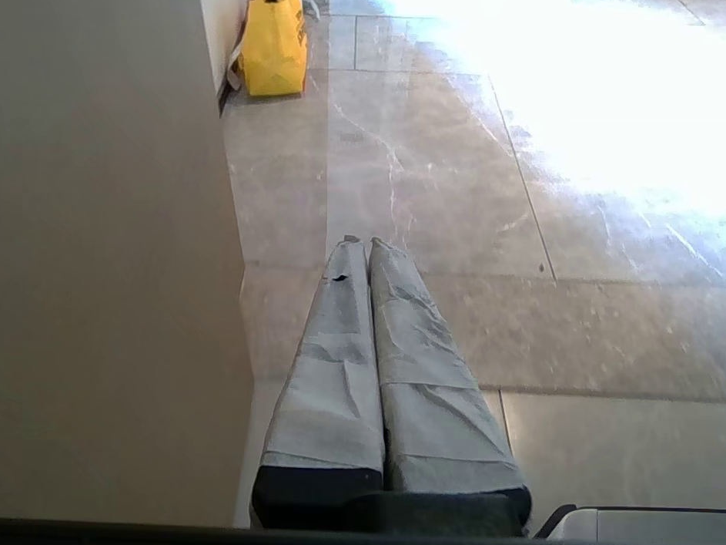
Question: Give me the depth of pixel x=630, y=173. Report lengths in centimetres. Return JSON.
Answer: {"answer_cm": 131.6}

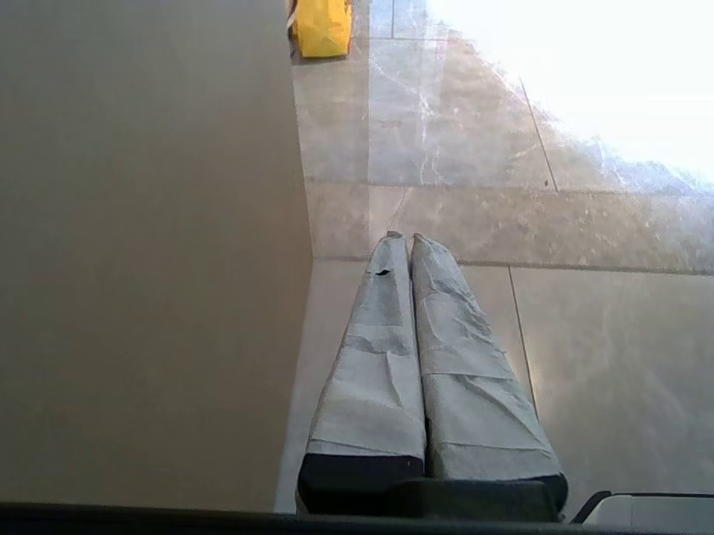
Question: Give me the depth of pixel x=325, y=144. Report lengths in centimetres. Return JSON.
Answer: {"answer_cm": 133.6}

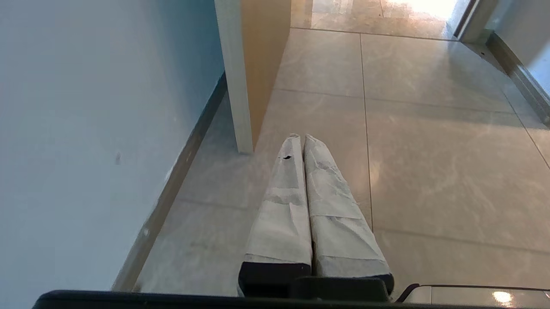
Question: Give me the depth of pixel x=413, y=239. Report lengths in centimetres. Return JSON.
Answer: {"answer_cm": 80.7}

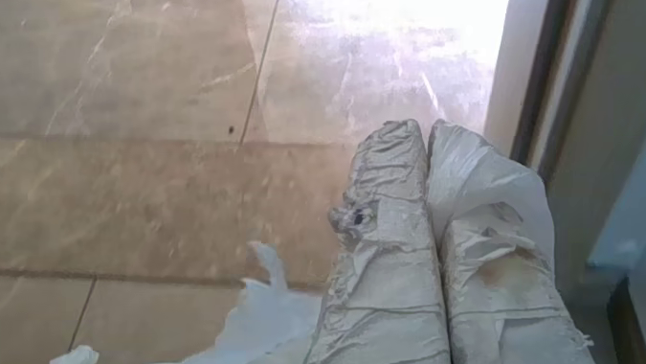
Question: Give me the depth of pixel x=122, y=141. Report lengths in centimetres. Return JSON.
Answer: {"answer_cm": 105.0}

